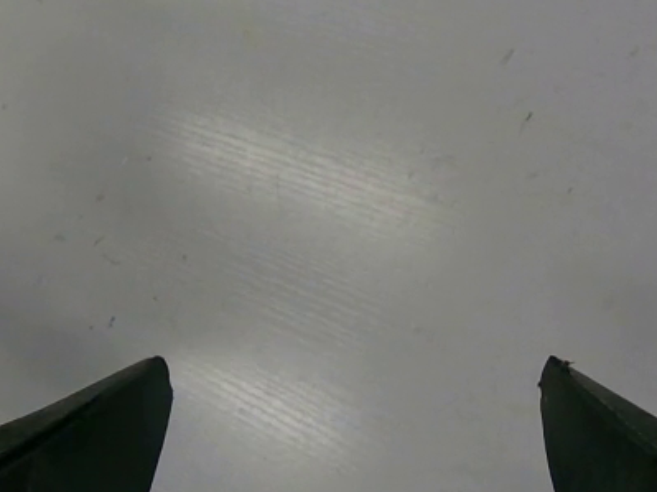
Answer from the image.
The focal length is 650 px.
Tell which is farther away: pixel (511, 41) or pixel (53, 305).
Answer:
Pixel (53, 305) sits farther back.
Is pixel (611, 278) nearer the camera than pixel (303, 33) is?
Answer:
yes
In this picture, how far from the camera is pixel (402, 199) in inches?
Answer:
Roughly 13.9 inches.
I'd like the distance from the camera to pixel (343, 117). Answer in inches.
Answer:
14.6 inches or so.
Determine whether pixel (524, 140) is located at a distance greater than 6.4 inches from the camera.
Answer:
yes
